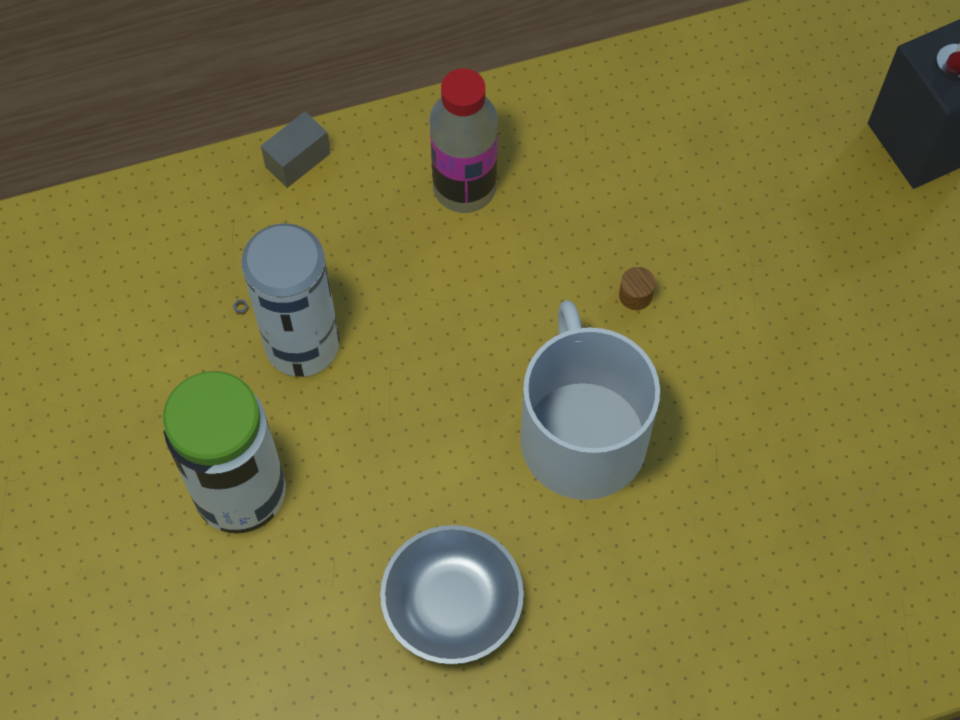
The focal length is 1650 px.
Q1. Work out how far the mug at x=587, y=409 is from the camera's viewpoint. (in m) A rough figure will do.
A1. 1.15 m

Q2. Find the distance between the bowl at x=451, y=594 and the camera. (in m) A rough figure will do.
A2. 1.10 m

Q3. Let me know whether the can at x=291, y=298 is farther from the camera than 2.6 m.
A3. no

